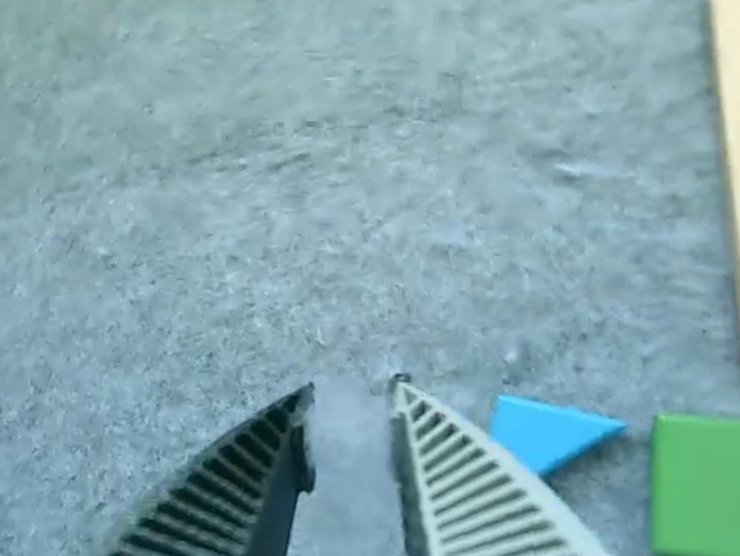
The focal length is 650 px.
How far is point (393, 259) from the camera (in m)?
0.216
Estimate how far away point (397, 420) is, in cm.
12.4
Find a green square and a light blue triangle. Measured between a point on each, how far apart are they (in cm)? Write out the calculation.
Green square: pixel (732, 491), depth ≈ 15.6 cm
Light blue triangle: pixel (554, 431), depth ≈ 17.4 cm
Offset in the image plane ≈ 3.8 cm
Depth offset = 17.4 − 15.6 = 1.8 cm
Total distance = √(offset in the image plane² + depth offset²) = √(3.8² + 1.8²) = 4.2 cm
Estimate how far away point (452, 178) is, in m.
0.217
